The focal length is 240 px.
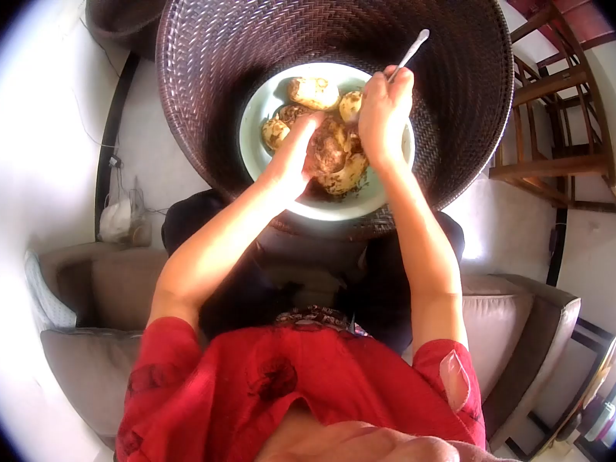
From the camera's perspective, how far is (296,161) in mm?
287

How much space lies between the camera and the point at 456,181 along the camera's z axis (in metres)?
0.406

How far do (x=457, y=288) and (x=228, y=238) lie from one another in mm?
333

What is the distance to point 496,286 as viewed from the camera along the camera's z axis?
0.597 metres

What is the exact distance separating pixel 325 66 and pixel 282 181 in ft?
0.821

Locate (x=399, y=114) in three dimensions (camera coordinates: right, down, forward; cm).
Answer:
(10.6, -13.7, 23.7)

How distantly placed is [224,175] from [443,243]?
37.8 cm

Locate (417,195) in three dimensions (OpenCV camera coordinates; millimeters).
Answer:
(139, -46, 276)

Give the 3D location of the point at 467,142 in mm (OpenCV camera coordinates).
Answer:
(332, -189, 387)

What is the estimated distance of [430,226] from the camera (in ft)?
0.917

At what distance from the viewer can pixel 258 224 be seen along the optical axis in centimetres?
31.2

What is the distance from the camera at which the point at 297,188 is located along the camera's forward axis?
0.322 meters

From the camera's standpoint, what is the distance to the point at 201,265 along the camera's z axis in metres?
0.283

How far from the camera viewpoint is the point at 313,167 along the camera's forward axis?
0.293m

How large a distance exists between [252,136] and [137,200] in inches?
29.24

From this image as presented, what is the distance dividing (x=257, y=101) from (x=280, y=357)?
1.260 feet

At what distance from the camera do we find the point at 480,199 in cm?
86.2
